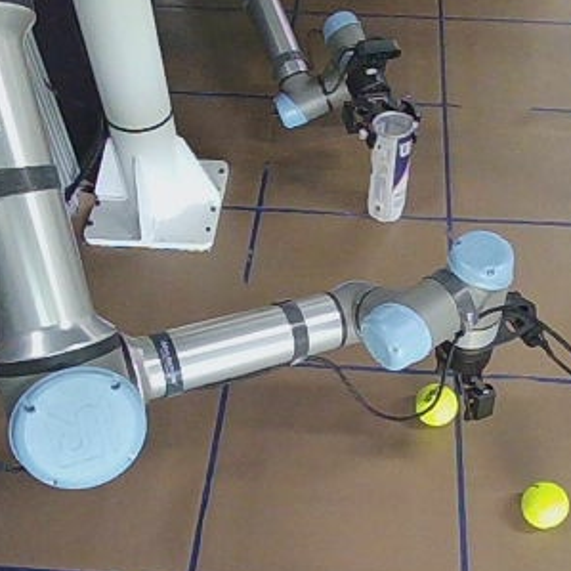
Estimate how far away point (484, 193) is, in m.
1.509
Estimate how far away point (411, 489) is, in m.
1.108
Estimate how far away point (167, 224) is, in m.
1.434
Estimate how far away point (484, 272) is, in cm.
79.6
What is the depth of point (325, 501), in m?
1.093
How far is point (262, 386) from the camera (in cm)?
122.2
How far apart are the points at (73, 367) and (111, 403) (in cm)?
4.5
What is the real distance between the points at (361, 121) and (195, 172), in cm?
34.8
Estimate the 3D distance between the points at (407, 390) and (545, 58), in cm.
112.6
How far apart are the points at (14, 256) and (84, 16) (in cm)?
71.3
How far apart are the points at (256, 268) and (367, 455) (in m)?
0.468
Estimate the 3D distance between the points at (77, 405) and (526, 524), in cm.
71.8
